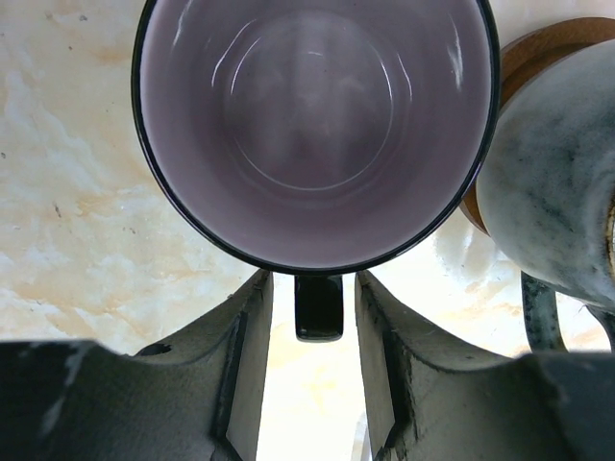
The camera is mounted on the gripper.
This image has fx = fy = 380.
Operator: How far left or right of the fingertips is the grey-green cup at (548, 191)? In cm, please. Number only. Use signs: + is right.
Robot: +7.1
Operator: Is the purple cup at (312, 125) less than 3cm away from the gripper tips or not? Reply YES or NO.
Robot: NO
